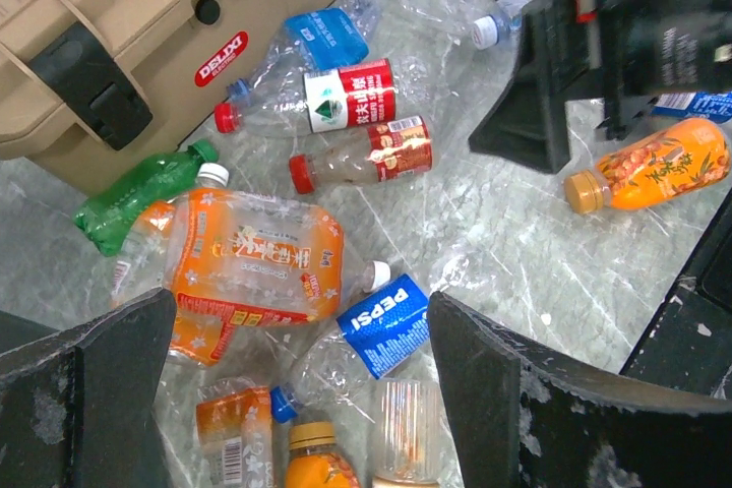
- Right or left: which direction should I push the orange-label bottle seen at (675, 162) to close its gap with the photo's centre line?
- left
- If the gripper swept sideways toward the orange-label bottle seen at (675, 162), which of its sides, right or left, would the gripper reach first, as seen from the camera?
- left
- Viewed upside down, would the yellow cap seen at (310, 434) look lower in the photo than the orange-label bottle seen at (675, 162)?
- no
